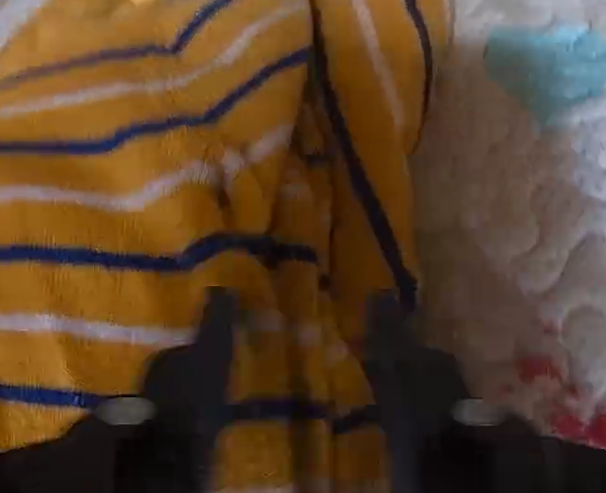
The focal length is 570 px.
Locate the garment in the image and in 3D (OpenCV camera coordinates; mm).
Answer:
(121,185), at (-56, -18, 168)

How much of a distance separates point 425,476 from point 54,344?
0.117 meters

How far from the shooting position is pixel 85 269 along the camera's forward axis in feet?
0.518

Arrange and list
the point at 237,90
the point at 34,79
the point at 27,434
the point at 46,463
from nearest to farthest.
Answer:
the point at 46,463 < the point at 27,434 < the point at 237,90 < the point at 34,79

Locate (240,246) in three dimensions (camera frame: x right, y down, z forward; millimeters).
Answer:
(-17, 0, 158)

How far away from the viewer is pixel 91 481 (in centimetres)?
6.5

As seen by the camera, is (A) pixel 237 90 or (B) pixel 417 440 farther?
(A) pixel 237 90

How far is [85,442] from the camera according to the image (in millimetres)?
72

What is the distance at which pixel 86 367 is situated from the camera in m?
0.147

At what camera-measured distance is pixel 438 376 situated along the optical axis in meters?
0.092

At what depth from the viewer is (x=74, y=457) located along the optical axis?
0.069 meters

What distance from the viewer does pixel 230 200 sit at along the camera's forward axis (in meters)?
0.164

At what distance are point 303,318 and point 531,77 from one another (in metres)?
0.126

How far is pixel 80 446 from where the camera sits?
0.071m

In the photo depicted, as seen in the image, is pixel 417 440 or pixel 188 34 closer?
pixel 417 440

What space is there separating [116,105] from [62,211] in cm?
4.5

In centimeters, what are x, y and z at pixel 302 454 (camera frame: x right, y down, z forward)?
(0.0, 5.3, 13.7)

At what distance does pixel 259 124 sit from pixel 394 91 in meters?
0.049
